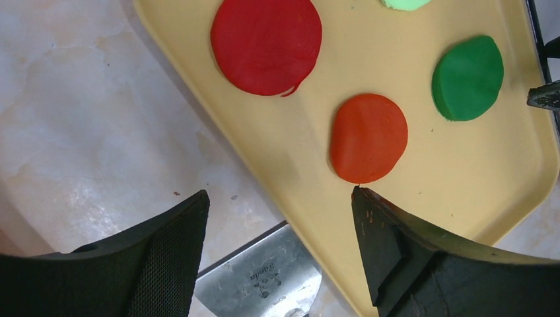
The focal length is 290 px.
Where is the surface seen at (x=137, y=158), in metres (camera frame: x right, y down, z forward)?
(-0.082, 0.000, 0.158)

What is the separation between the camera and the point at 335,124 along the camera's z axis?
7.31 inches

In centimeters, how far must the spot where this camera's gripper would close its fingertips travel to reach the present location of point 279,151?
3.9

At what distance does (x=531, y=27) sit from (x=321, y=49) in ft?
0.568

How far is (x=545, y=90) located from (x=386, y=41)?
0.118m

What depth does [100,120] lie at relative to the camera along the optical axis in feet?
0.487

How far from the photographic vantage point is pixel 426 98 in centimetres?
20.4

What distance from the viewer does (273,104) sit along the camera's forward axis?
17.2cm

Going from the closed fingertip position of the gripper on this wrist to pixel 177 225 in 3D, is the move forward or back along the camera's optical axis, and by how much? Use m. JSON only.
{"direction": "back", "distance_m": 0.048}

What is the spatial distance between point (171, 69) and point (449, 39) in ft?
0.611

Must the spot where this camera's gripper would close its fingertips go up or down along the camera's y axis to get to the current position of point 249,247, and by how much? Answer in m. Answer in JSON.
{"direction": "down", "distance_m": 0.040}

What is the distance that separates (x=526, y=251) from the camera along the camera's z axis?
0.922ft

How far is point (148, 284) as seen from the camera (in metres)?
0.078

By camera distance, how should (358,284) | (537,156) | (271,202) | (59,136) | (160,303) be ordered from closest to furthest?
(160,303) < (59,136) < (271,202) < (358,284) < (537,156)

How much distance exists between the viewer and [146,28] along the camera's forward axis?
0.463 ft

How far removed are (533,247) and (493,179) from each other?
0.109 meters

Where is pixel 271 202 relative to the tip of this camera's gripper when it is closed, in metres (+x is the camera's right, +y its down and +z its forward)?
(-0.008, 0.009, 0.038)

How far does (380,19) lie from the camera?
0.180m

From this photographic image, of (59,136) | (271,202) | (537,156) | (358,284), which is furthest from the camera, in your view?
(537,156)

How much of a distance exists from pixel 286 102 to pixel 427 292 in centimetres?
12.7

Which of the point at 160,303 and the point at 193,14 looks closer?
the point at 160,303

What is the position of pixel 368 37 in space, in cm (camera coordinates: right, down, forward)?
(5.3, -7.7, 18.0)

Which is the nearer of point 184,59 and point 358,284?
point 184,59

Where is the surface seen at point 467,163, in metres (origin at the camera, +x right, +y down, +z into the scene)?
(0.149, 0.004, 0.229)

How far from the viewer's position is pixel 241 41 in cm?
15.5

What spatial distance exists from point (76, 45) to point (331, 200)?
6.69 inches

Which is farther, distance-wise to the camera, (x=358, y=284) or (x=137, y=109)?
(x=358, y=284)
